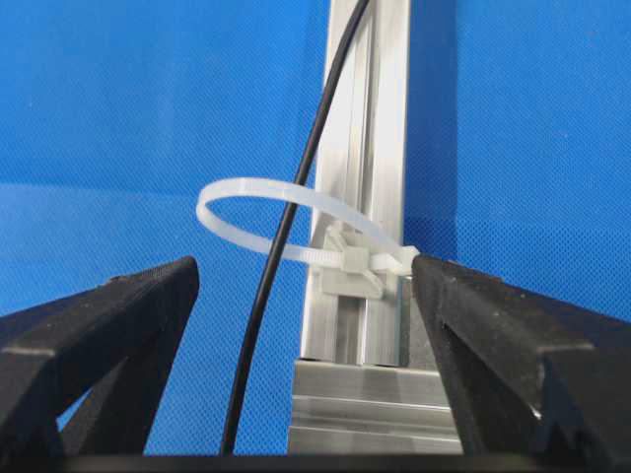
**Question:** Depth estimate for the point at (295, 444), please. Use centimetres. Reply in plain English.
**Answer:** It's roughly 17.7 cm from the lens.

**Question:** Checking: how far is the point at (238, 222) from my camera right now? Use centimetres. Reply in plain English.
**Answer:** Estimated at 23.2 cm.

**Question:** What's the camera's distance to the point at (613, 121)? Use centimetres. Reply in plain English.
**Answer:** Somewhere near 24.6 cm.

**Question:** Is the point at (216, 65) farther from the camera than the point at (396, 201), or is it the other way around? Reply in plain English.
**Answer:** Looks like the point at (216, 65).

